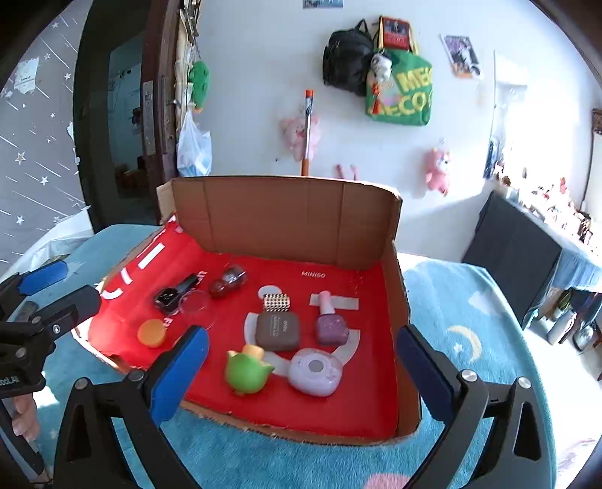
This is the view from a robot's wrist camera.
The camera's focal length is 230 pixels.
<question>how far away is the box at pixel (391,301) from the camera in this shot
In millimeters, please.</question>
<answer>244 millimeters.</answer>
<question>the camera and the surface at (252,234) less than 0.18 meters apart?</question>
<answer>No.</answer>
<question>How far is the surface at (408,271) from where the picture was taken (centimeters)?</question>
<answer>36.6 centimeters.</answer>
